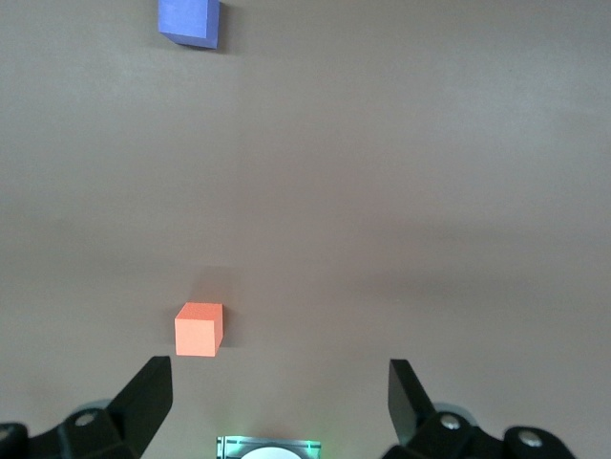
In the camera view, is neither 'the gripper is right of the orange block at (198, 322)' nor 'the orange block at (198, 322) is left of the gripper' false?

yes

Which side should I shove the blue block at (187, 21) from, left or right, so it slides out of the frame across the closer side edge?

right

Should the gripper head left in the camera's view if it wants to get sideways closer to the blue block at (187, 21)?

yes

